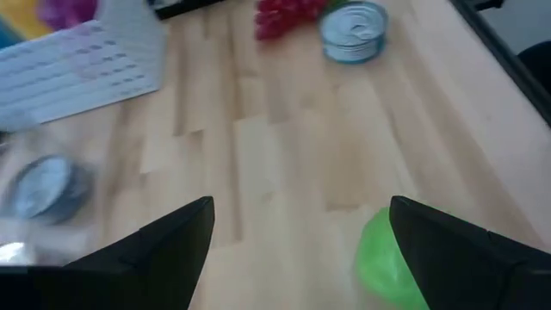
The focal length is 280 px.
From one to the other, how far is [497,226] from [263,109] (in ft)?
0.887

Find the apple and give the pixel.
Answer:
(389, 257)

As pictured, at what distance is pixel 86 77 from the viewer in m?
0.385

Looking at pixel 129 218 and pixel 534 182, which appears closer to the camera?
pixel 534 182

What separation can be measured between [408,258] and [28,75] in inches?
19.27

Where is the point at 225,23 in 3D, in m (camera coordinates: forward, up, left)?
(0.469, 0.226, 0.089)

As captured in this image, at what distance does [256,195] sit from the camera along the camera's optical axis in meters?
0.306

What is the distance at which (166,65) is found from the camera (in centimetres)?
45.1

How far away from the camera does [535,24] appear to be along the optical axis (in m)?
0.333

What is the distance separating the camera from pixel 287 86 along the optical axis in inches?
14.57

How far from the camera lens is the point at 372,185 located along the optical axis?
281 millimetres

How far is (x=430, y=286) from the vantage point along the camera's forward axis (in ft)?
0.271

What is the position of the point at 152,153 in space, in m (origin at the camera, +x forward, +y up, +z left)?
(0.368, 0.005, 0.166)

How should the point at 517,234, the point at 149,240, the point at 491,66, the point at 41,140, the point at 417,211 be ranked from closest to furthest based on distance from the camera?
the point at 149,240 → the point at 417,211 → the point at 517,234 → the point at 491,66 → the point at 41,140

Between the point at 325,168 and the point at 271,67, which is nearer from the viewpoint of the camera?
the point at 325,168

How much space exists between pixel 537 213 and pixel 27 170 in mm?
558

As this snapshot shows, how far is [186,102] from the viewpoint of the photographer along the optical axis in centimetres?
40.0

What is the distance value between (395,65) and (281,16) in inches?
6.87
